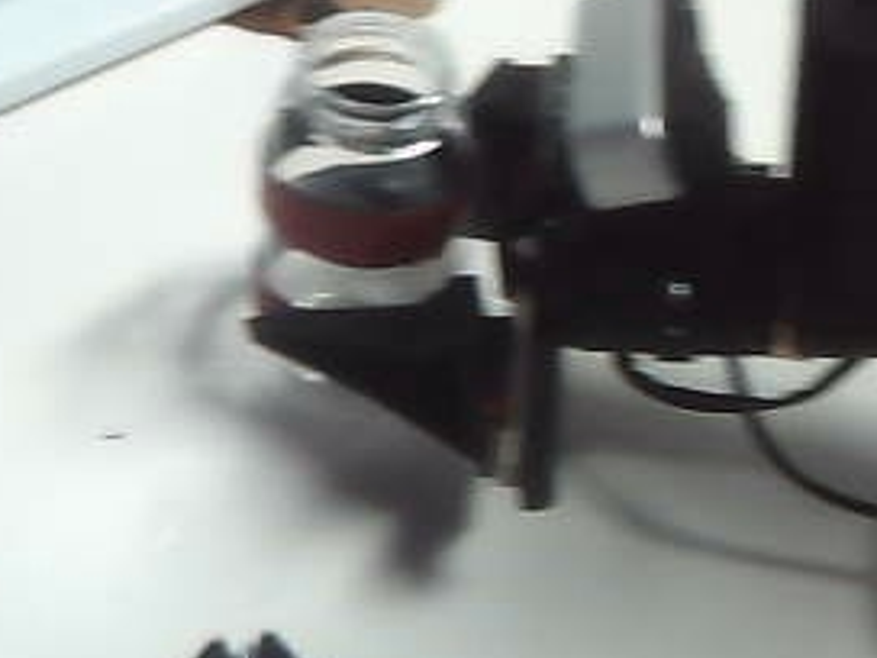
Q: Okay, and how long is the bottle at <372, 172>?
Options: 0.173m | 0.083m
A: 0.083m
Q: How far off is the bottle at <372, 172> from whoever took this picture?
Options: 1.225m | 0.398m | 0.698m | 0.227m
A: 0.398m
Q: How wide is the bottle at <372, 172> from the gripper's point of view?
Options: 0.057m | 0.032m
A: 0.057m
